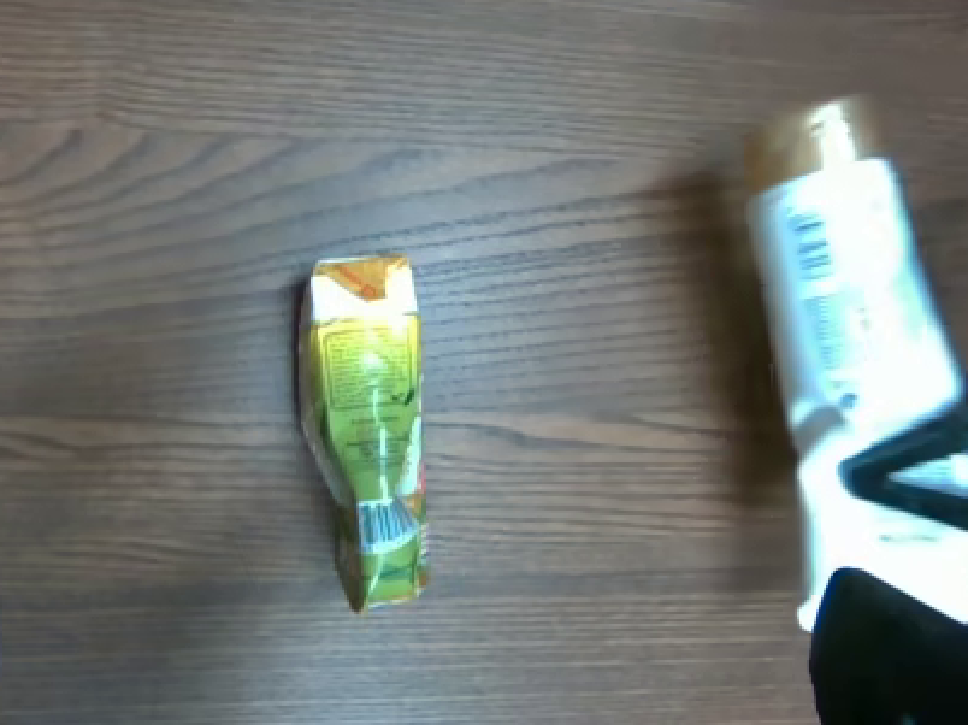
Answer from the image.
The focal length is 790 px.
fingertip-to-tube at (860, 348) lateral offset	Right 176 millimetres
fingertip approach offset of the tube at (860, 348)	193 millimetres
